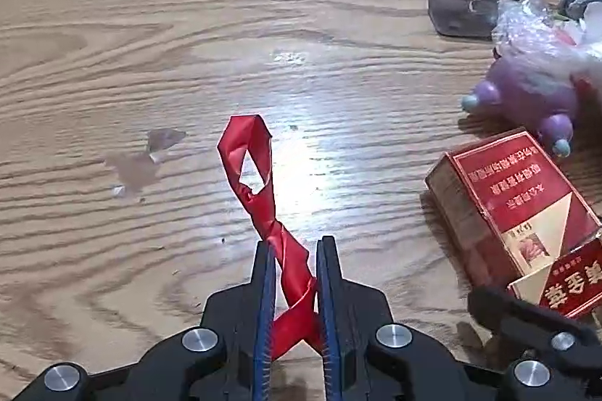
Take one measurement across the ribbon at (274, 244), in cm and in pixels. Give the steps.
Actual size ≈ 6.8 cm
Edge pixels: (241, 115), (299, 341)
Size in pixels = √((299 − 241)² + (341 − 115)²) = 233 px
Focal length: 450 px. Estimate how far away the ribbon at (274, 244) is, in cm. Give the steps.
Distance from the camera = focal length × actual size / size in pixels = 450 × 6.8 / 233 = 13.1 cm
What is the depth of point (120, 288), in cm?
15.8
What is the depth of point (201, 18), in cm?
26.3
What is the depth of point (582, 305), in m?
0.138
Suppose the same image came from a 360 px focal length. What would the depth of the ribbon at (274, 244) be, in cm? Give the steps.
Distance from the camera = focal length × actual size / size in pixels = 360 × 6.8 / 233 = 10.5 cm
